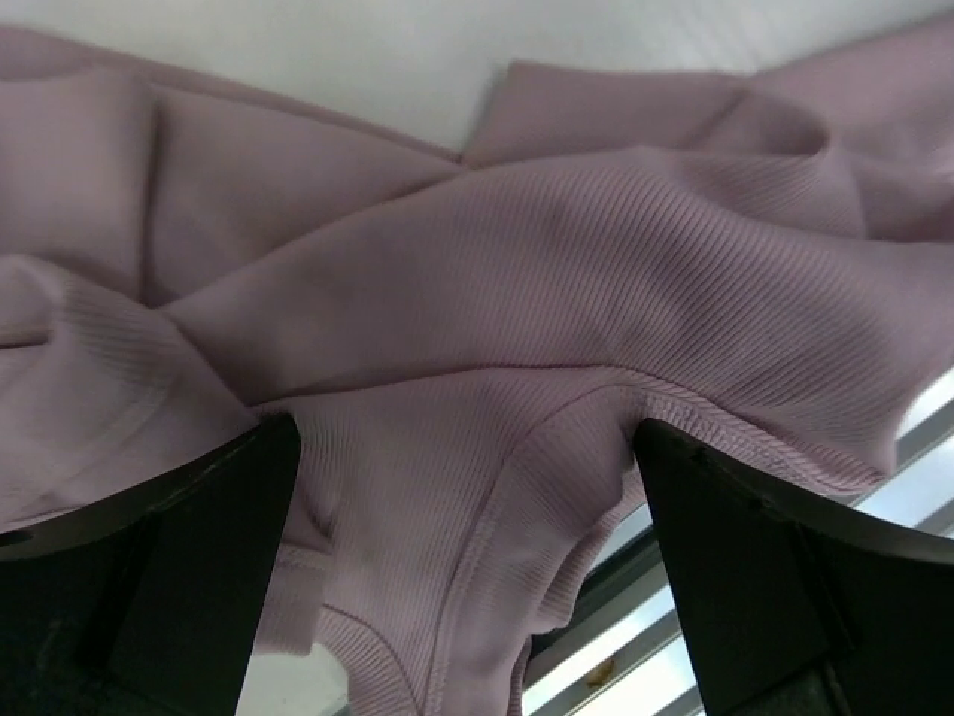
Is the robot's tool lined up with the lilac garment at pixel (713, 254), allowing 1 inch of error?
No.
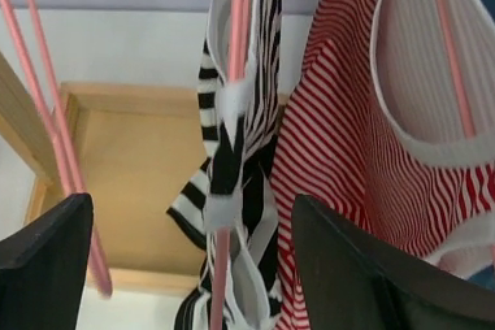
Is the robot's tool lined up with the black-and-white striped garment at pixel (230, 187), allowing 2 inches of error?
Yes.
